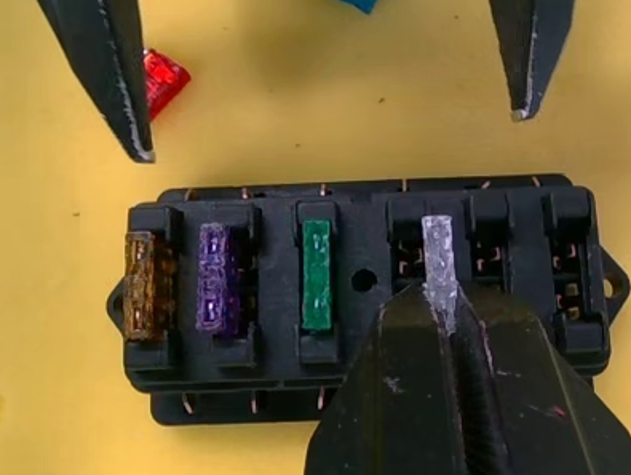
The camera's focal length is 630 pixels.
In camera coordinates, point (173, 466) has a depth of 14cm.
The black rectangular plastic fuse box seen at (357, 291) has a depth from the camera of 12cm.
By my estimate, the pale grey blade fuse seen at (436, 253) is 10cm from the camera.
The distance between the camera and point (293, 45) comes out to 16cm.
distance from the pale grey blade fuse seen at (436, 253) to the black rectangular plastic fuse box seen at (357, 291) is roughly 2cm
The Euclidean distance from point (535, 203) to point (264, 56) measures 8cm.
The distance from the camera to point (158, 71) is 16cm.
